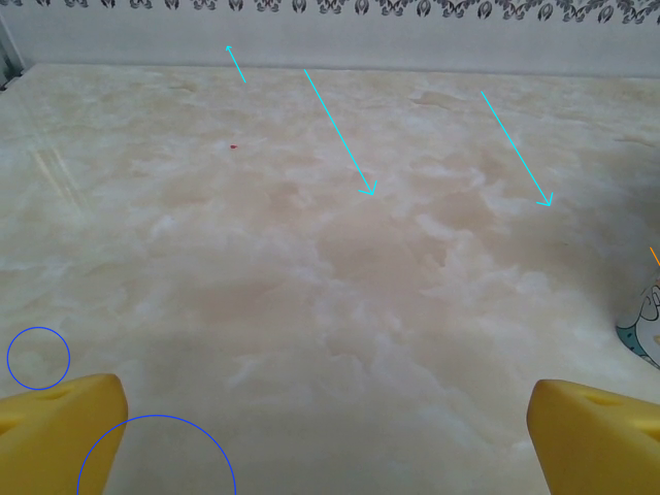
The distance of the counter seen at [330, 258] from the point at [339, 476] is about 4.2 inches.
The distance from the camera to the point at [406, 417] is 6.3 inches.
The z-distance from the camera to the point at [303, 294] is 7.9 inches.
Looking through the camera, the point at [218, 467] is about 5.8 inches away.
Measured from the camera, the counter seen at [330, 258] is 8.6 inches away.
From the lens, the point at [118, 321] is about 7.4 inches away.
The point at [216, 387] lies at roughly 6.6 inches from the camera.
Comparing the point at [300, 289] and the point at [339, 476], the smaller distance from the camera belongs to the point at [339, 476].
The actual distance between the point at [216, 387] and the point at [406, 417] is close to 3.1 inches.
